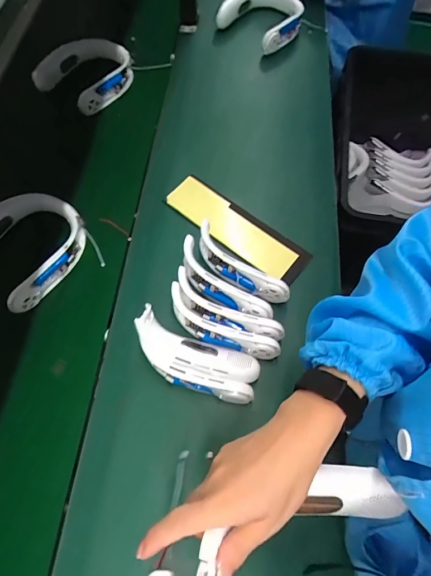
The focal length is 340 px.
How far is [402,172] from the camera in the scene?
3.762ft

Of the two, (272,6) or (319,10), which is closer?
(272,6)

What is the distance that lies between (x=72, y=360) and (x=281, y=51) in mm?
947

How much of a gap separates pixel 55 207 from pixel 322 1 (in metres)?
1.09

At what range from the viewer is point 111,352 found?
19.29 inches

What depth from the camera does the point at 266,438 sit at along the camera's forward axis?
272 millimetres

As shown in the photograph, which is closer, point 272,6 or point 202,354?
point 202,354

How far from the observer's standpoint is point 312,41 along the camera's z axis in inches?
37.43

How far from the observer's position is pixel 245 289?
597 millimetres

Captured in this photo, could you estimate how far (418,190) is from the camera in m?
1.12

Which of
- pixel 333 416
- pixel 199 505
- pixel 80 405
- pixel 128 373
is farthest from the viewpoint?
pixel 80 405

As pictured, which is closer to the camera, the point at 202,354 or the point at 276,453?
the point at 276,453

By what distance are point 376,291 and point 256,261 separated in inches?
15.60

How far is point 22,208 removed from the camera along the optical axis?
0.64 metres

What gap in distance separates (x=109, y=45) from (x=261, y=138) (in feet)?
1.46

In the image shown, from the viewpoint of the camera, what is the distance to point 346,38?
1.19 meters

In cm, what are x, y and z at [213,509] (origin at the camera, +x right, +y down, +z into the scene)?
(-0.1, 16.0, 24.2)

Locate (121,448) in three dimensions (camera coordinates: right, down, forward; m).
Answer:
(-0.124, 0.211, 0.441)

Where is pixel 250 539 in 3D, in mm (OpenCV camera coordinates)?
(26, 184, 246)

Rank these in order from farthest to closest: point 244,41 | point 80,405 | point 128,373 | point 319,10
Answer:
point 319,10
point 244,41
point 80,405
point 128,373

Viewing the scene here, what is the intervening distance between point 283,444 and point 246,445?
3.0 centimetres

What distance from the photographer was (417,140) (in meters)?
1.25

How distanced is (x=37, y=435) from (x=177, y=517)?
0.42m
